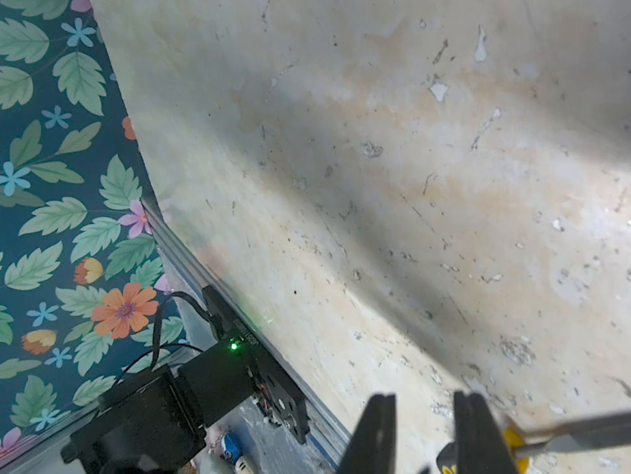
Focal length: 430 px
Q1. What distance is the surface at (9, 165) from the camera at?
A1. 62.1 cm

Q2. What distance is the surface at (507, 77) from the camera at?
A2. 11.6 cm

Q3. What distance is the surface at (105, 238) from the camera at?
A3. 72.1 cm

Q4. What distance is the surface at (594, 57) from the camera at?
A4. 9.3 cm

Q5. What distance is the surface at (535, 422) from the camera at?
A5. 17.4 cm

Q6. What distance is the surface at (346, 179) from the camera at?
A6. 21.3 cm

